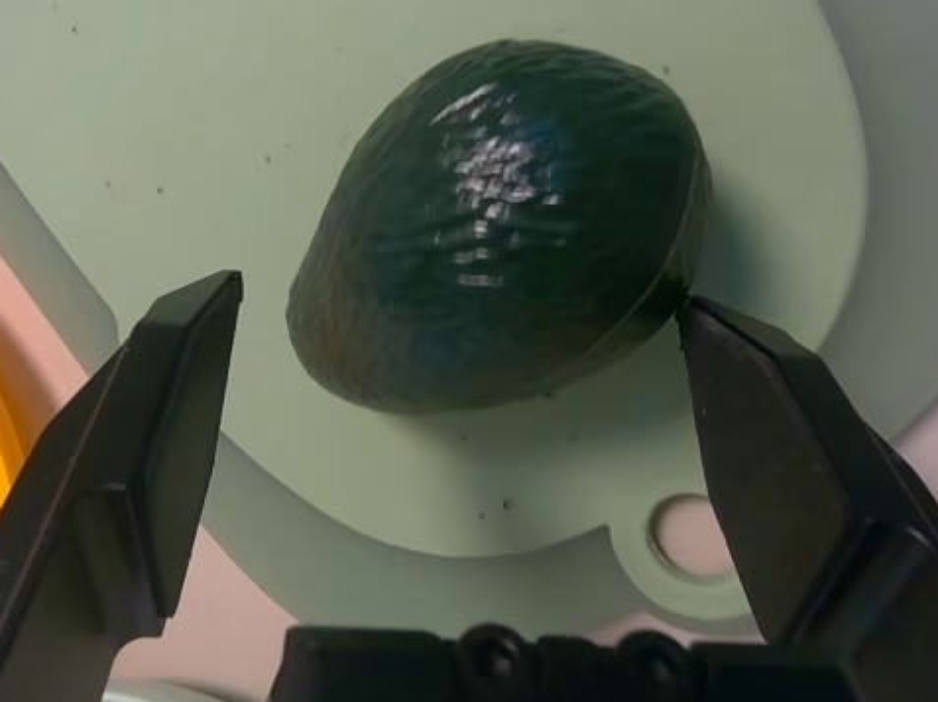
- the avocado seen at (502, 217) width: 0.063 m
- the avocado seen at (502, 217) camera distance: 0.120 m
